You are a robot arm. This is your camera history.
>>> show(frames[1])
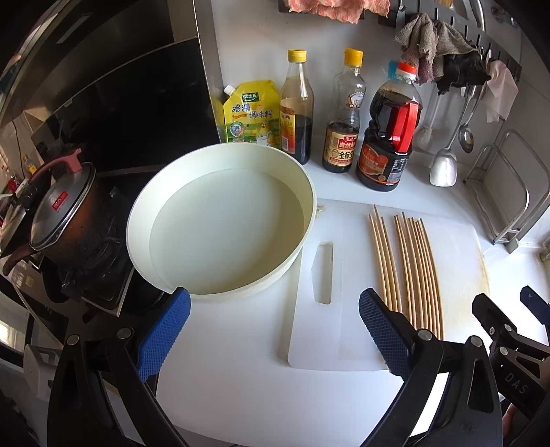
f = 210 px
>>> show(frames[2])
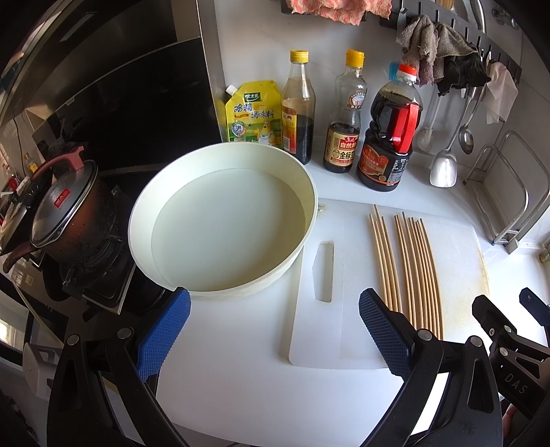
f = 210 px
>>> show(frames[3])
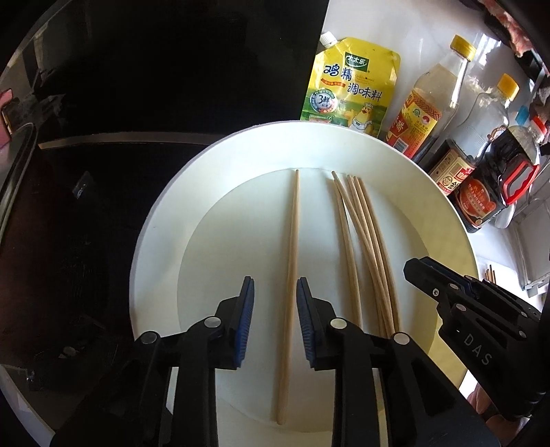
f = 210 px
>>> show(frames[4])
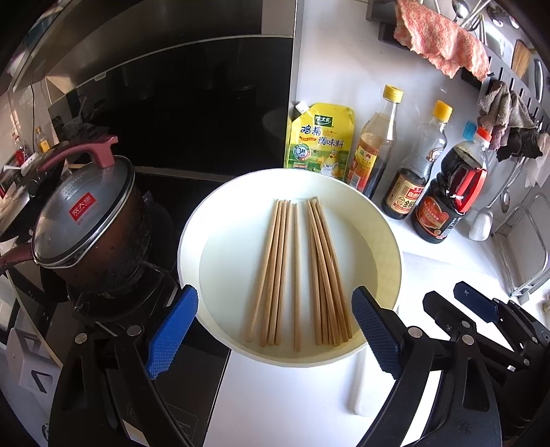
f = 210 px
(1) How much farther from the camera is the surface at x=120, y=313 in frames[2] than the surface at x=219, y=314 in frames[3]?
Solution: 6.9 inches.
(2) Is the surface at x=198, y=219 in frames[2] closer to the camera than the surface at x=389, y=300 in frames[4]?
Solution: No.
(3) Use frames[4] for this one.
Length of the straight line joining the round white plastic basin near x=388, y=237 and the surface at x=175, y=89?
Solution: 17.2 inches.
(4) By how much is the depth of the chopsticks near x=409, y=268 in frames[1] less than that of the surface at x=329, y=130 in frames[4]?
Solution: 4.0 inches.
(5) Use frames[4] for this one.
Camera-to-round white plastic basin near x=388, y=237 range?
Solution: 10.7 inches.
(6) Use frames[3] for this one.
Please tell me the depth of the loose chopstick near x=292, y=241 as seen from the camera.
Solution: 7.1 inches.
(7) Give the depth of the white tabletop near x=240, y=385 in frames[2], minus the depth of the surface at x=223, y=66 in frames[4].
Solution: -1.7 inches.
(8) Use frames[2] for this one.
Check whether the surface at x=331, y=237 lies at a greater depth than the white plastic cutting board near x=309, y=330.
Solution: Yes.
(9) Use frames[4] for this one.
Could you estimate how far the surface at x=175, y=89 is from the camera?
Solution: 11.4 inches.
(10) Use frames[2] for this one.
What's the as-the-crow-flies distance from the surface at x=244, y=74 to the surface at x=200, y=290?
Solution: 16.6 inches.
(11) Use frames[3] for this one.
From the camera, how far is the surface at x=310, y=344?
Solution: 3.0 inches.
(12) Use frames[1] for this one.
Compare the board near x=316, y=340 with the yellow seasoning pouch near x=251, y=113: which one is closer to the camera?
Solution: The board.
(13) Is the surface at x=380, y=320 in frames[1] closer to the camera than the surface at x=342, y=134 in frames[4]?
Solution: Yes.
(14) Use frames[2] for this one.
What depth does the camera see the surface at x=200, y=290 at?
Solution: 10.4 inches.
